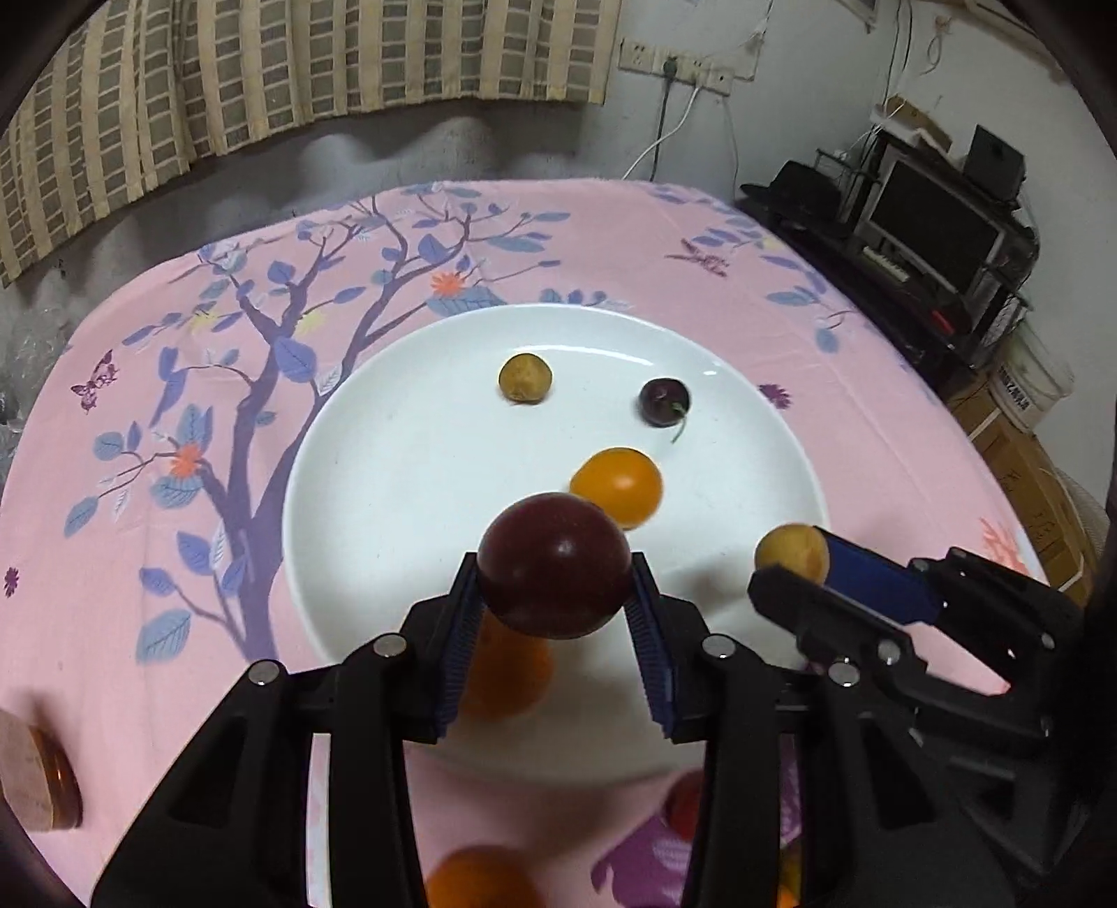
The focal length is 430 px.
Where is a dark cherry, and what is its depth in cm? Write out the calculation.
Location: (664, 399)
Opposite edges: (636, 403), (690, 403)
Size in pixels = 690 - 636 = 54 px
Actual size ≈ 3.1 cm
Depth = focal length × actual size / size in pixels = 430 × 3.1 / 54 = 24.7 cm
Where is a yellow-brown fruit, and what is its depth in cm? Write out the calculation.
Location: (523, 378)
Opposite edges: (514, 403), (537, 356)
Size in pixels = √((537 - 514)² + (403 - 356)²) = 52 px
Actual size ≈ 2.9 cm
Depth = focal length × actual size / size in pixels = 430 × 2.9 / 52 = 24.0 cm
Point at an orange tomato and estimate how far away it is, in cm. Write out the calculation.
Location: (617, 487)
Opposite edges: (589, 459), (657, 509)
Size in pixels = √((657 - 589)² + (509 - 459)²) = 84 px
Actual size ≈ 3.6 cm
Depth = focal length × actual size / size in pixels = 430 × 3.6 / 84 = 18.4 cm
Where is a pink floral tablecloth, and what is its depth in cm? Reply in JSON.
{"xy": [210, 392], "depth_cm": 22.2}
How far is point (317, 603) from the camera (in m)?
0.140
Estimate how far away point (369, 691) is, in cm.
6.3
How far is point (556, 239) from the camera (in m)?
0.375
